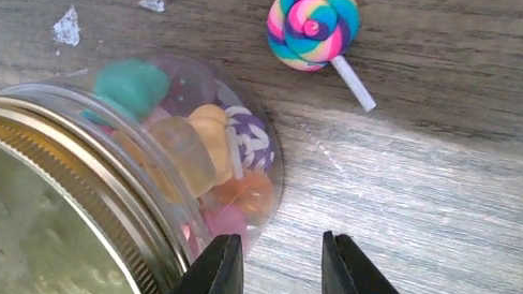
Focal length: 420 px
Quick one: in the image, is the jar at column 85, row 184 down or up from the lid at column 56, row 253?
(A) down
(B) up
=> B
To line up with the gripper, should the lid at column 56, row 253 travel right or left across the picture?
(A) right
(B) left
=> A
gripper needs to line up with the jar at column 85, row 184. which way should it move sideways, left or right?
(A) left
(B) right
=> A
